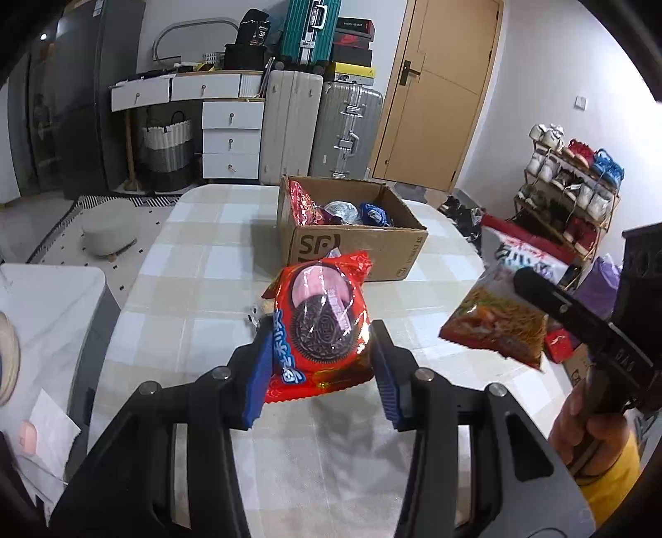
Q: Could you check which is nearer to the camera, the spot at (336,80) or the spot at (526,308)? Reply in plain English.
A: The spot at (526,308) is nearer the lens.
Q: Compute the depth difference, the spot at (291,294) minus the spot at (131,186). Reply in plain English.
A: Something like -1.25 m.
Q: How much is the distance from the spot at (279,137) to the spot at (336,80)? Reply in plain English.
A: Looks like 0.49 m.
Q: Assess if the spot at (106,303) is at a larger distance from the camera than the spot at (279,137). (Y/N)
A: N
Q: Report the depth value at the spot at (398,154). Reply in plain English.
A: Looks like 2.03 m.
